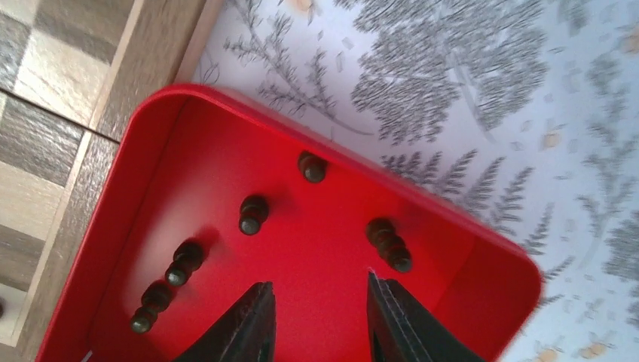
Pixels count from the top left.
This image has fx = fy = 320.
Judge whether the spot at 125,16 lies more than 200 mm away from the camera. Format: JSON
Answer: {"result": false}
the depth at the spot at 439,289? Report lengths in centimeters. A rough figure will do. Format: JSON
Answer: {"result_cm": 20}
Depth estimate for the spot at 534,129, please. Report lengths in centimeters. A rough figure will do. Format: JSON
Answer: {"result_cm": 18}
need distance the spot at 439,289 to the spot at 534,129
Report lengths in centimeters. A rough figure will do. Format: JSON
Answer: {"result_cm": 11}
